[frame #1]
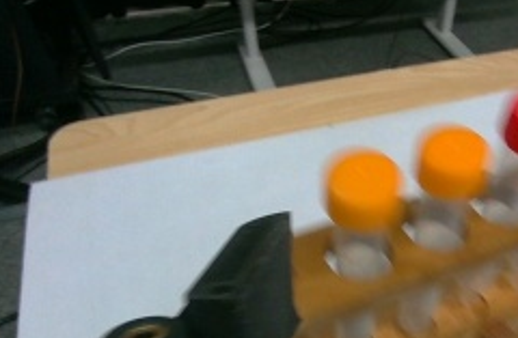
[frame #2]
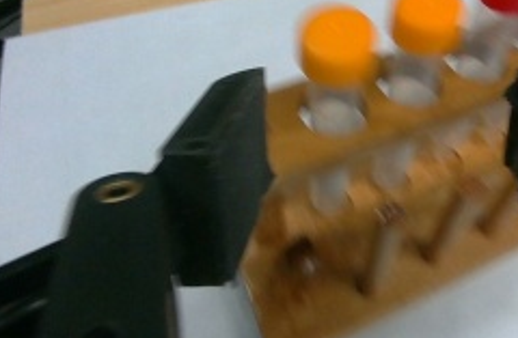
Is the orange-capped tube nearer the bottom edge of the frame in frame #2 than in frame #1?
no
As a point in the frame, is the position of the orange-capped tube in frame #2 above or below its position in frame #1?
above
